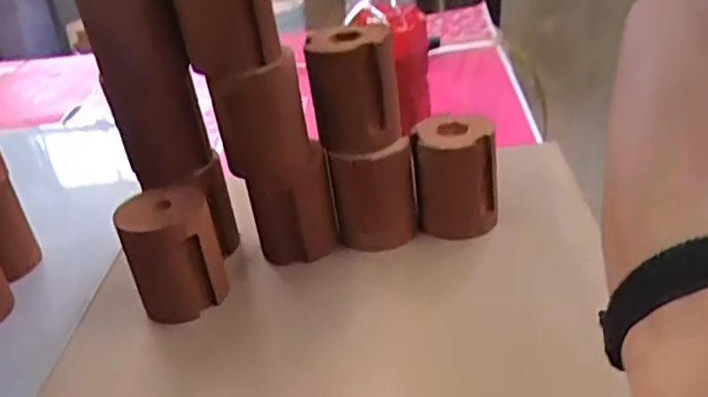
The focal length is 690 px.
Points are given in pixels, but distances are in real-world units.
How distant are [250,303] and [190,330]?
57 millimetres

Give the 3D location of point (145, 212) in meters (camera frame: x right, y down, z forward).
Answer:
(-0.175, 0.012, 0.576)

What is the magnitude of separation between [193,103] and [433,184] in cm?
23.1

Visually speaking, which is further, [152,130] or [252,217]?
[252,217]

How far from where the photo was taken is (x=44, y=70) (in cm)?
123.1

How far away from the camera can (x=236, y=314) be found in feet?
1.985

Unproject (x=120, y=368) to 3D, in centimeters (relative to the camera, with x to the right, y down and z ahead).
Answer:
(-18.4, 13.4, 54.0)

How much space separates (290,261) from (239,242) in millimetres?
79

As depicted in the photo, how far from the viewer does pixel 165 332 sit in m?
0.584

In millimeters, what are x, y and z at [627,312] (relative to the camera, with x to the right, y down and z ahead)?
(110, 46, 276)

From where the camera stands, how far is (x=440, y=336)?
1.997 ft

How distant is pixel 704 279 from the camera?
0.252 metres

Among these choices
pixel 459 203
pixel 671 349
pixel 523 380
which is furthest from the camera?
pixel 459 203

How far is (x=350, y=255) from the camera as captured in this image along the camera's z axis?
642mm

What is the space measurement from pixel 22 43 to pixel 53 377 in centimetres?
222.1

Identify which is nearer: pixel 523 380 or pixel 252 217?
pixel 523 380

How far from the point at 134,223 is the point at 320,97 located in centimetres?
19.2

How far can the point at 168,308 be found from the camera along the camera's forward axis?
1.930 feet

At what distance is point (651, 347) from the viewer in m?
0.258

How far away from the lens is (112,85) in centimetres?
57.7

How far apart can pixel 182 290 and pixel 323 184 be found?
156 millimetres

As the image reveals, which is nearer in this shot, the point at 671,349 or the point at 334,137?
the point at 671,349

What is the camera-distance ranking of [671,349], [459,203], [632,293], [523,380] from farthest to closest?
[459,203] → [523,380] → [632,293] → [671,349]
